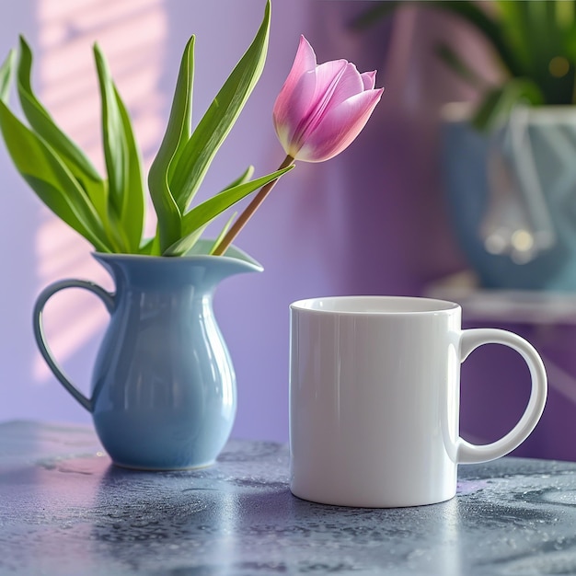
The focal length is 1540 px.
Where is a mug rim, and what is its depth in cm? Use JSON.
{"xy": [378, 308], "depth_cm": 81.5}
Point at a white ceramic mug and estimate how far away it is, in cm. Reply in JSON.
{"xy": [387, 399], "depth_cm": 73.5}
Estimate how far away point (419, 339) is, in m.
0.737
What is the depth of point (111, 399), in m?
0.807
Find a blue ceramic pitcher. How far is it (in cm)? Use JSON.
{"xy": [159, 359], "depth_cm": 80.2}
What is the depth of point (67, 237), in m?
1.040
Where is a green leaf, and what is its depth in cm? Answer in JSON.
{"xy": [172, 150], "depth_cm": 76.9}
